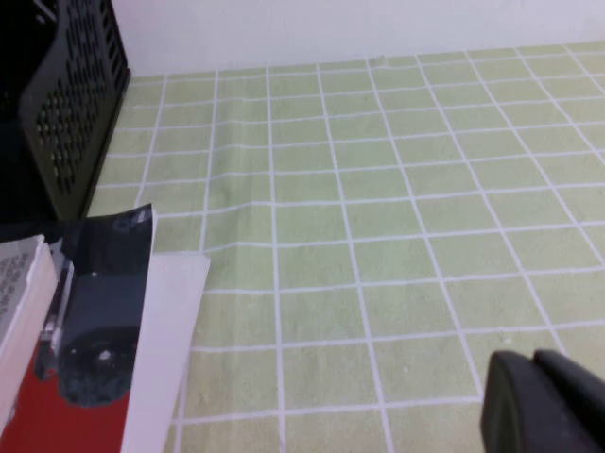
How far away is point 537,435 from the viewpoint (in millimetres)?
82

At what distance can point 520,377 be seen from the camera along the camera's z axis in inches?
3.91

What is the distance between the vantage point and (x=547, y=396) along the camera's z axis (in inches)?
3.65

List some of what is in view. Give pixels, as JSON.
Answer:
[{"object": "holder", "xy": [76, 95]}]
